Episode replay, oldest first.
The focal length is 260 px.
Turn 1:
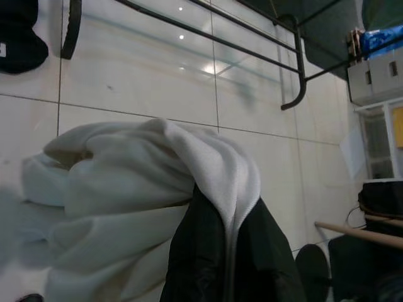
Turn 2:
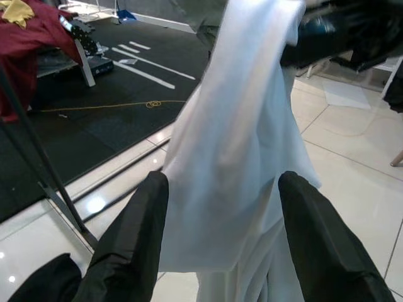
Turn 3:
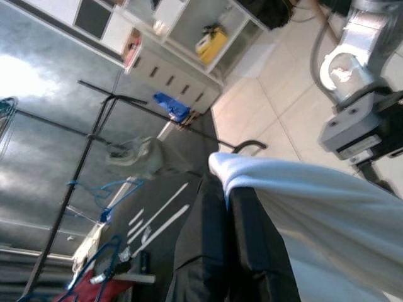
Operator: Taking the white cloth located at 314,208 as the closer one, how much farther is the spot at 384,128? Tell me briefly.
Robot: Around 123 millimeters, I think.
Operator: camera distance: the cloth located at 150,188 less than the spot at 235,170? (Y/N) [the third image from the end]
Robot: N
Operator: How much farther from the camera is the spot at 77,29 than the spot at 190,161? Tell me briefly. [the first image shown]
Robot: 535 millimeters.
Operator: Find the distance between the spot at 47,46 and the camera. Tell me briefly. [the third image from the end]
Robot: Looks like 657 millimeters.
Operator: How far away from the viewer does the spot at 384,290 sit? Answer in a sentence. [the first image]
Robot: I'd estimate 938 millimeters.
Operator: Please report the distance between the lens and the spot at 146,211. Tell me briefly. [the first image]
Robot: Depth: 105 millimeters.
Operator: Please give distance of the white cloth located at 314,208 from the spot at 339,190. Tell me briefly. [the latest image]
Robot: Around 14 millimeters.
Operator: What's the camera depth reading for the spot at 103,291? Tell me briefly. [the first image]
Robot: Looks like 103 millimeters.
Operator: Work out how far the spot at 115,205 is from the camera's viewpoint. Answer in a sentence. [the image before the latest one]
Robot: Its depth is about 1010 millimeters.
